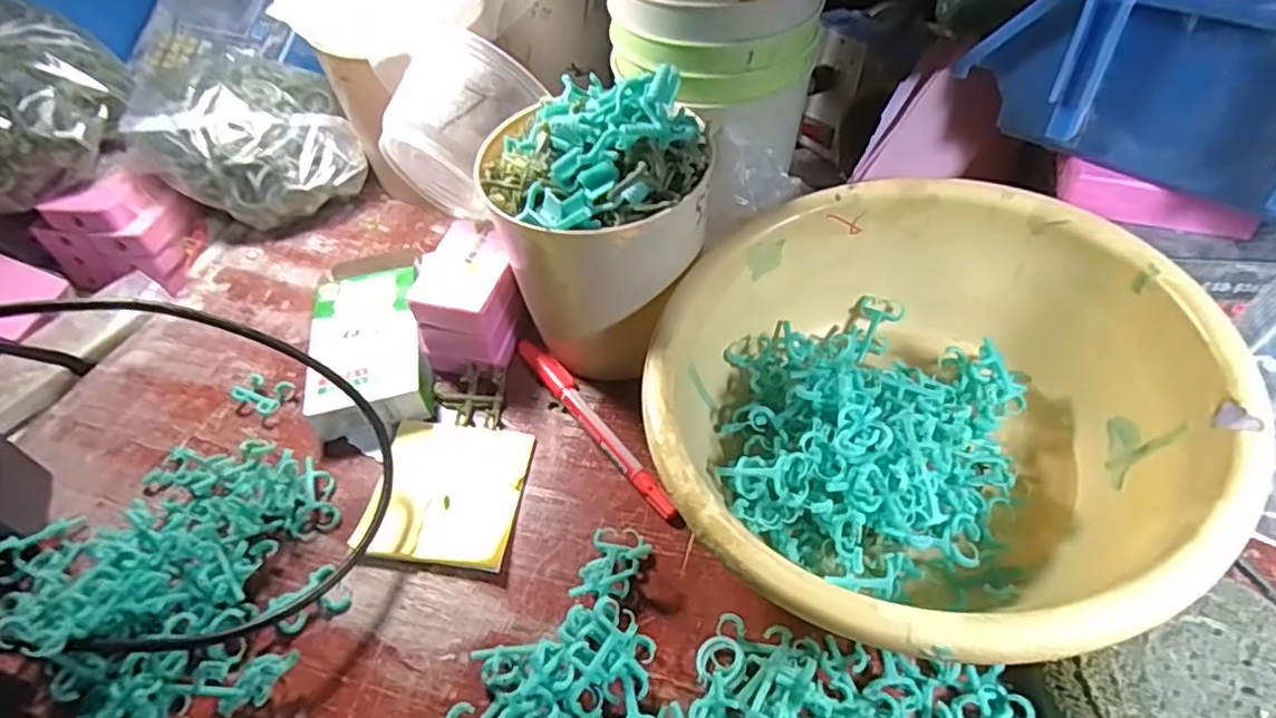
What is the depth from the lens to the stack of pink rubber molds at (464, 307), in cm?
40.2
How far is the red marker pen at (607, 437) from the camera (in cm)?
37.4
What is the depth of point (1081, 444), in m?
0.264
